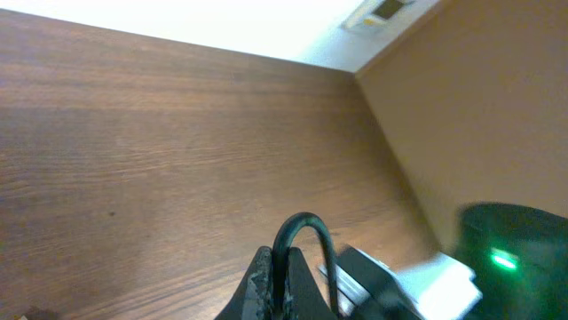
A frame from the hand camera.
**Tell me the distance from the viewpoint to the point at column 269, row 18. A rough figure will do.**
around 55 cm

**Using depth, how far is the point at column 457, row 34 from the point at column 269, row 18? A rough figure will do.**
around 49 cm

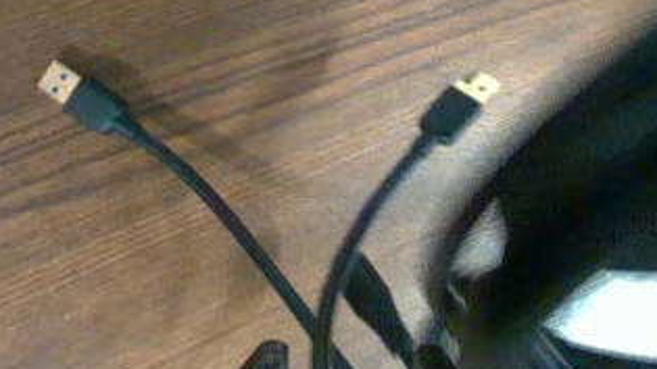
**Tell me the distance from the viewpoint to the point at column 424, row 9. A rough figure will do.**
around 30 cm

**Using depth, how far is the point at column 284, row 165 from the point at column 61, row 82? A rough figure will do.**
around 9 cm

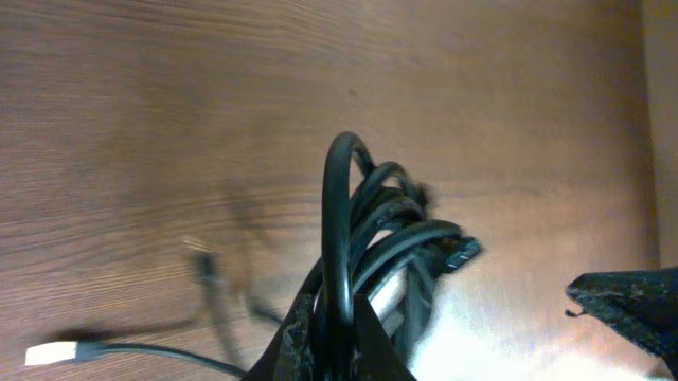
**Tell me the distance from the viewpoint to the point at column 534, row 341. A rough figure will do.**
around 49 cm

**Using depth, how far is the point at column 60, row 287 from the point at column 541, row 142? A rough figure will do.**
around 58 cm

